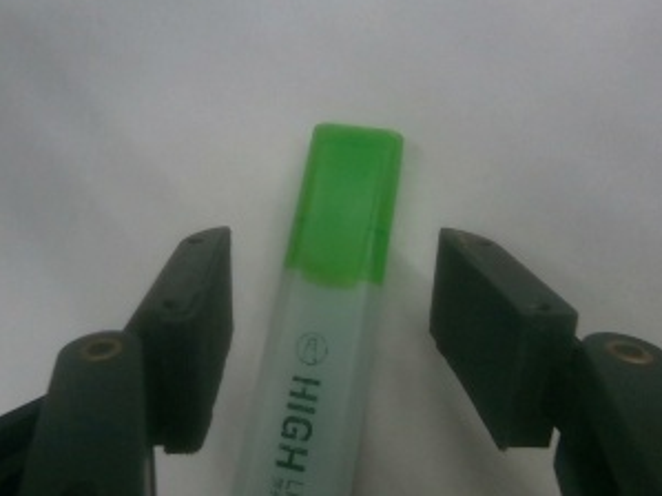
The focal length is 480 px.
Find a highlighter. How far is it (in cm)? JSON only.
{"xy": [344, 202], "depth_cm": 11.2}
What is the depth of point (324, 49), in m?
0.142
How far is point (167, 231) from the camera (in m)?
0.132
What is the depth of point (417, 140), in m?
0.129
